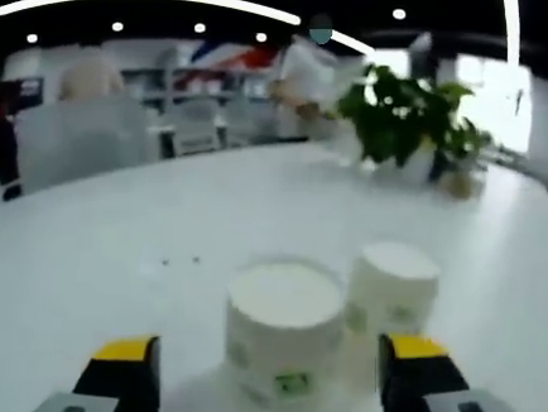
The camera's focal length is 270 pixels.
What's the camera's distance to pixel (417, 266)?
5.1 inches.

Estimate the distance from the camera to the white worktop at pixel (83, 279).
8.9 inches.

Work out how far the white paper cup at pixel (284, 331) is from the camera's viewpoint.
3.6 inches.

